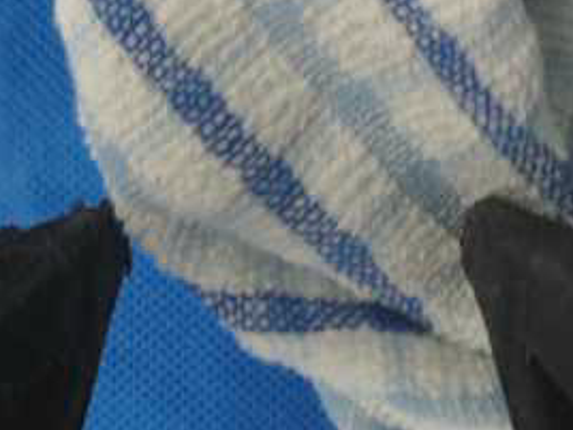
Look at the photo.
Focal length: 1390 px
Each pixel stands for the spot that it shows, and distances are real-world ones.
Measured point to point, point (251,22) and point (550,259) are 4.1 cm apart.
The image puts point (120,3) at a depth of 14.3 cm.
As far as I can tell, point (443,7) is 14.3 cm from the camera.
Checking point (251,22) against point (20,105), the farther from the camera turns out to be point (20,105).
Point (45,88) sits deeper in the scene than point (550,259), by 6.5 cm.
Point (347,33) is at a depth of 14.6 cm.
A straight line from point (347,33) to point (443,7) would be 1.0 cm long.
